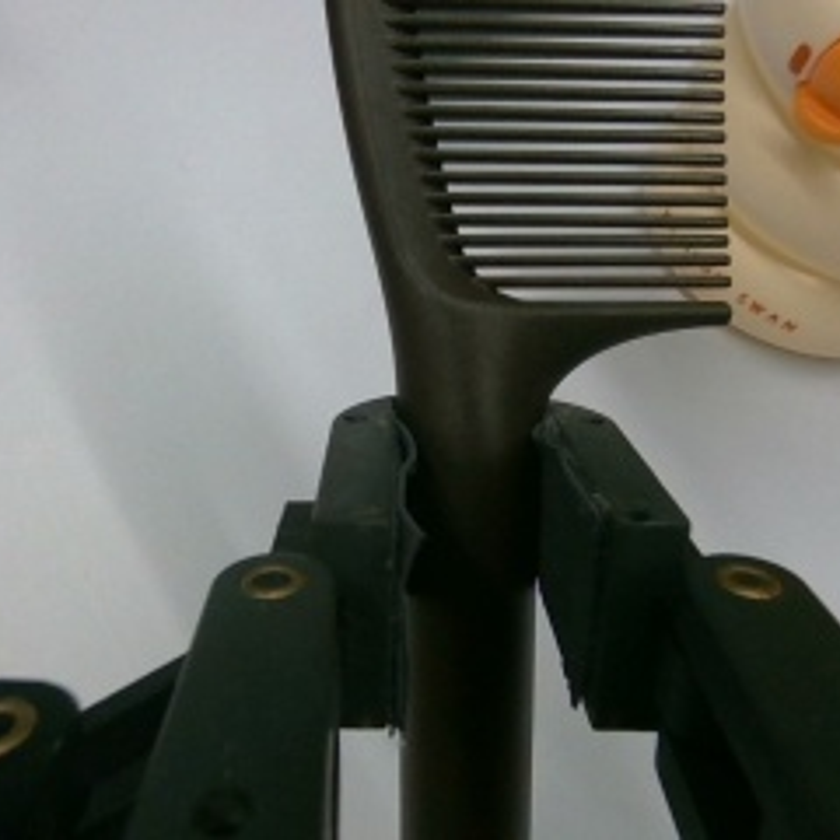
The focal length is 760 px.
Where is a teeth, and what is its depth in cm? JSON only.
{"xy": [561, 96], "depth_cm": 9.0}
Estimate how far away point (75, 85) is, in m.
0.25
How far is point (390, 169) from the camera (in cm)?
9.0
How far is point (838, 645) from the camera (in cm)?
6.1
